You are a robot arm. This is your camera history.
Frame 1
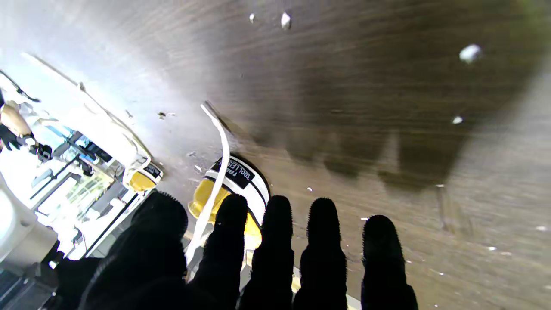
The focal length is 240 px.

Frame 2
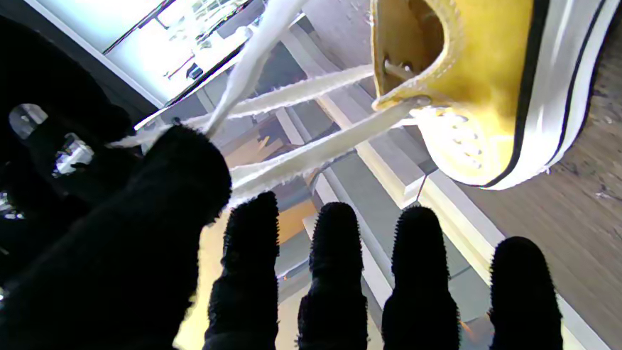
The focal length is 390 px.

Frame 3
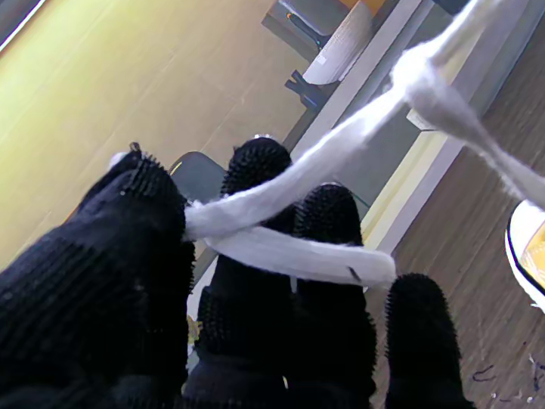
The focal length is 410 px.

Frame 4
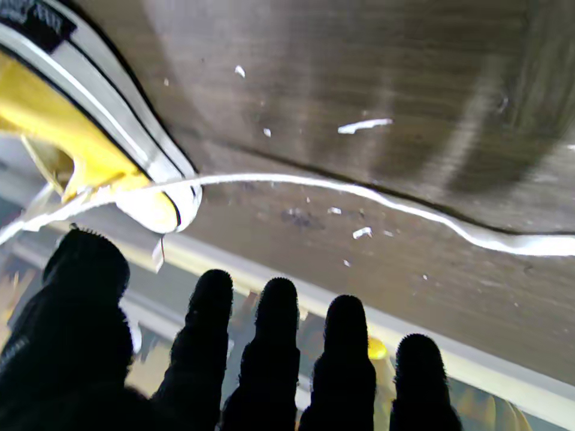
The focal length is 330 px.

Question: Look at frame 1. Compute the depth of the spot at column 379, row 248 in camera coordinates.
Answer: 10.3cm.

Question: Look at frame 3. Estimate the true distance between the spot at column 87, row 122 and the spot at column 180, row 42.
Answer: 15.4cm.

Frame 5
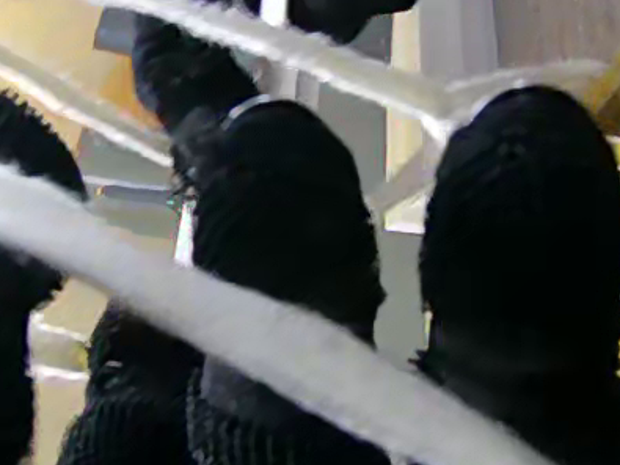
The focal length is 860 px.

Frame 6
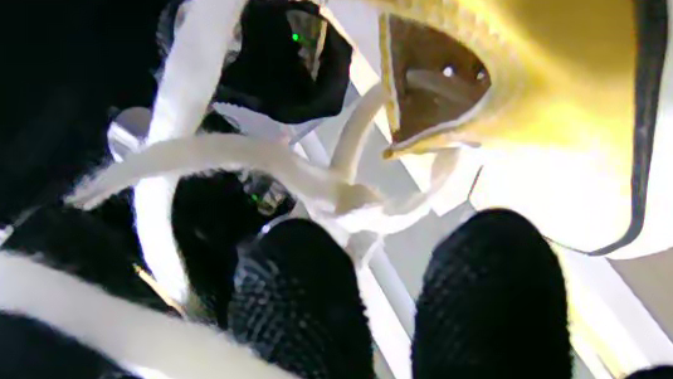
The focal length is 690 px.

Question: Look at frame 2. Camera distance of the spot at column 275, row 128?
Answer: 87.5cm.

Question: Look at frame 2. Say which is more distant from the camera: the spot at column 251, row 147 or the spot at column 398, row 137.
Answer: The spot at column 251, row 147.

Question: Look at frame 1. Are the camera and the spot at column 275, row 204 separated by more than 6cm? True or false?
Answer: True.

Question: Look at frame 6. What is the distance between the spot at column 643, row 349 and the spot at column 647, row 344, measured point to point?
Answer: 0.4cm.

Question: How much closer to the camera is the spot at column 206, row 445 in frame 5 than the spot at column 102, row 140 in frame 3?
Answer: 40.5cm.

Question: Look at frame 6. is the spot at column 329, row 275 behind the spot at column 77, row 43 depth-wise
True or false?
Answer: False.

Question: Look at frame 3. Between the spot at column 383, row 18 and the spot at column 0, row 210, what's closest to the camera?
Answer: The spot at column 0, row 210.

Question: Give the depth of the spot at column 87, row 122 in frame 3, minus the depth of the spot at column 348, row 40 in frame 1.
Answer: 39.1cm.

